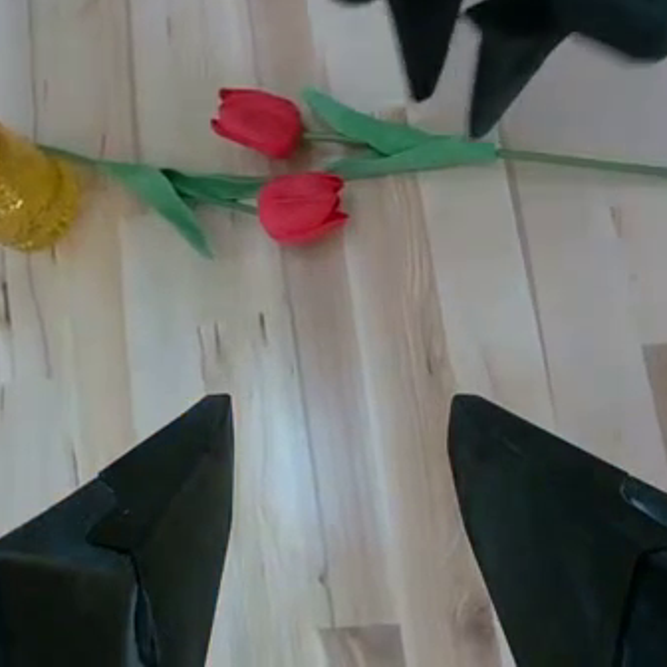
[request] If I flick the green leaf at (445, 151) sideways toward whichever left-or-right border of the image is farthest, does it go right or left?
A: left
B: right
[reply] A
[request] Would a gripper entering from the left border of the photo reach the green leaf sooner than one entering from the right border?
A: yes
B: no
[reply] B
